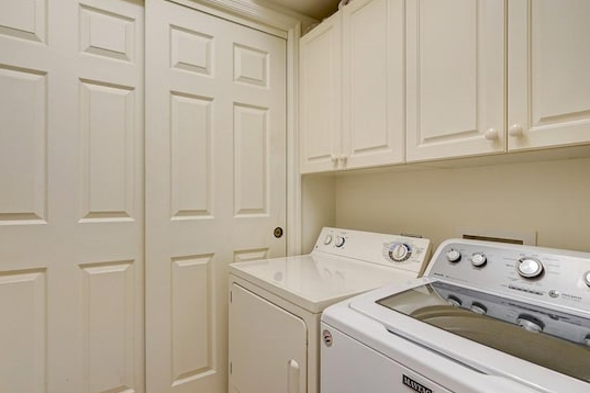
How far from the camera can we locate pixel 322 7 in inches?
70.5

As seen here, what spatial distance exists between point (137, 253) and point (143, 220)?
0.16 meters

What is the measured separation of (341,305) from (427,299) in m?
0.28

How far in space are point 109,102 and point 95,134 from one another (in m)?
0.16

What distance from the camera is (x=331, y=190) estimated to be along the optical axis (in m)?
2.04

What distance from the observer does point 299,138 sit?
6.02ft

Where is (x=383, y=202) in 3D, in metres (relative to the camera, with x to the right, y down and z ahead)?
(0.49, 0.03, 1.74)

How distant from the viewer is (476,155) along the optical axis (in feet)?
3.47

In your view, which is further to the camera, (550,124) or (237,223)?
(237,223)

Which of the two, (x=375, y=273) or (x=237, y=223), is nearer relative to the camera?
(x=375, y=273)

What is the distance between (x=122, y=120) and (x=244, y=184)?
0.67 meters

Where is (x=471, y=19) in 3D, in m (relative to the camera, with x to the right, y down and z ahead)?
(0.58, -0.59, 1.05)

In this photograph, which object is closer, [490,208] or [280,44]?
[490,208]

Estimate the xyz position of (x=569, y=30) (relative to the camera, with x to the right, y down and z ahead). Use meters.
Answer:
(0.74, -0.45, 0.86)

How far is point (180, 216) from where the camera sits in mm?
1526

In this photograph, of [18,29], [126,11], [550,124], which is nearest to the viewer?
[550,124]

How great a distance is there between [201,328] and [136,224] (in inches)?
24.9

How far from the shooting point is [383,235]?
151 centimetres

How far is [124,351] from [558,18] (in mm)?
2024

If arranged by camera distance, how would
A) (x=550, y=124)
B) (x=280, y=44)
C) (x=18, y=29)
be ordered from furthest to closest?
1. (x=280, y=44)
2. (x=18, y=29)
3. (x=550, y=124)

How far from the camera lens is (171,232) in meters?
1.49

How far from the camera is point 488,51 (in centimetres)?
100

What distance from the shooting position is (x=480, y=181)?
4.47ft
